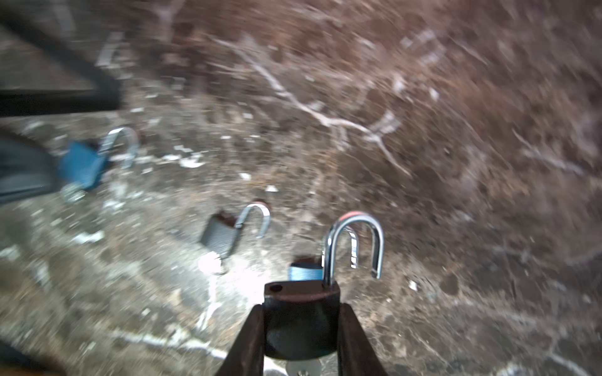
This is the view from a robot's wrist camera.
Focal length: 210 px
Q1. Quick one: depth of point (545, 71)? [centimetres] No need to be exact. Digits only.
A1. 17

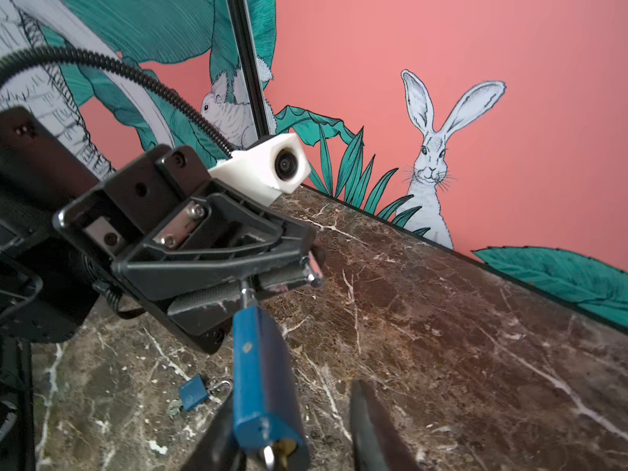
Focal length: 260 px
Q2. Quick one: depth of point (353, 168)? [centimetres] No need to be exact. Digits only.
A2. 68

